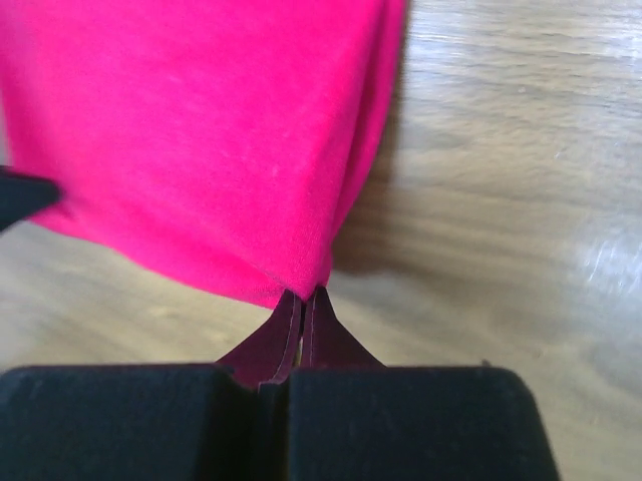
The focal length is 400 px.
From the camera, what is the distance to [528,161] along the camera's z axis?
131 millimetres

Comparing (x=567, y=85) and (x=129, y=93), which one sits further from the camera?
(x=129, y=93)

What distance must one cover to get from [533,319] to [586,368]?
0.086 feet

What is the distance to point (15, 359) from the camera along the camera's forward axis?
383 millimetres

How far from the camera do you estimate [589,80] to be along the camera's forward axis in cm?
11.7

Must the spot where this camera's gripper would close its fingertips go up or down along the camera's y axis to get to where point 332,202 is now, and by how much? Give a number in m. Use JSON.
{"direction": "up", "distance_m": 0.035}

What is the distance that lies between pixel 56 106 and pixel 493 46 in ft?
0.72

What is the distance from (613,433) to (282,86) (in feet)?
0.61

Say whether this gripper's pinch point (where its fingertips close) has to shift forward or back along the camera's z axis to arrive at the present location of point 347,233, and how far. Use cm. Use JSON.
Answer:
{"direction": "forward", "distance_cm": 2.2}

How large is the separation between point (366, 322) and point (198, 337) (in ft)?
0.38

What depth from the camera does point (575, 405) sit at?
153 mm

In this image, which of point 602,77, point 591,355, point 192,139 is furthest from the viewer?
point 192,139

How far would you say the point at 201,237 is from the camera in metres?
0.20

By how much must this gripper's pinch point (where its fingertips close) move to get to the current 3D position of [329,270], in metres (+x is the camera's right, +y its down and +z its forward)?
(0.008, -0.009, 0.006)

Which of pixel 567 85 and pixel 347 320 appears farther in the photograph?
pixel 347 320

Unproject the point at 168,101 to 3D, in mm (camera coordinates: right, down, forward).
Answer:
(-71, -64, 179)

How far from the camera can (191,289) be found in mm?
229

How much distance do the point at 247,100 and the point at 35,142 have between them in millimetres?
156

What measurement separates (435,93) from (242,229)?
0.324 ft

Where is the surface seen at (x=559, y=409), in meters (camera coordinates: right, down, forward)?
(0.094, 0.067, 0.156)

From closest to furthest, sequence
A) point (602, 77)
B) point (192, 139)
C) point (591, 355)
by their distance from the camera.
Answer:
1. point (602, 77)
2. point (591, 355)
3. point (192, 139)

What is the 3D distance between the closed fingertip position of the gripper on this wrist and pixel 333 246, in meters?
0.03

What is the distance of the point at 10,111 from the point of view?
22.6 centimetres

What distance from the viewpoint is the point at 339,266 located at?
17.8 cm

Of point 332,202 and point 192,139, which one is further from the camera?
point 192,139

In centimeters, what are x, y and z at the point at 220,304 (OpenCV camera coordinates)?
(-5.9, 3.5, 22.2)

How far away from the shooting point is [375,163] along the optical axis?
155 mm
